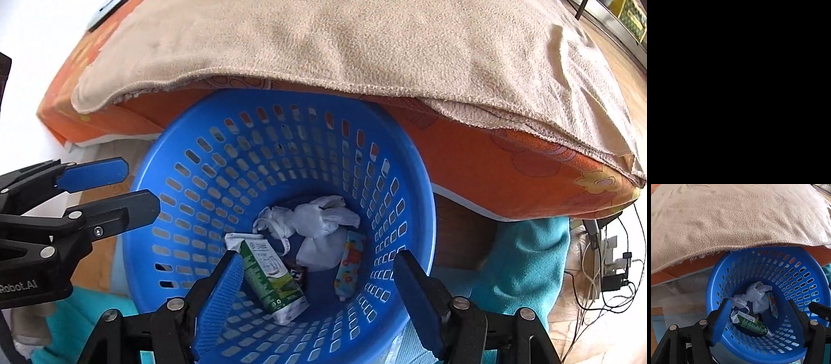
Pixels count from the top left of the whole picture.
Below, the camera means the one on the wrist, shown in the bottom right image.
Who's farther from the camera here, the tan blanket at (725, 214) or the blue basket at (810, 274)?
the blue basket
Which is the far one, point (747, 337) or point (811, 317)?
point (747, 337)
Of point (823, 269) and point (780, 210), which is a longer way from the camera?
point (823, 269)
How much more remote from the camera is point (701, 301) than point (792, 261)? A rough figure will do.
144 millimeters
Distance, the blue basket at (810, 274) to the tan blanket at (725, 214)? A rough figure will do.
226 millimeters
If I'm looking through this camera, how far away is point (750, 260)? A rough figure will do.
269 millimeters
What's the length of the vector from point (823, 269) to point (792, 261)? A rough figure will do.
242 millimeters
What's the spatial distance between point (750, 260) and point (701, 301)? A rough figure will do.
259 millimeters
